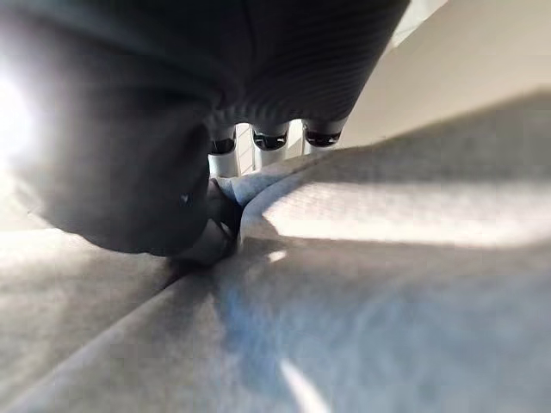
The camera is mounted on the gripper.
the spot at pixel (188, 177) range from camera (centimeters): 7.0
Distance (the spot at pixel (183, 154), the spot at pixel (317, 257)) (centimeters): 4.2
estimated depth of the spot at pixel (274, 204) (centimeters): 8.7
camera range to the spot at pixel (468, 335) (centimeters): 4.0
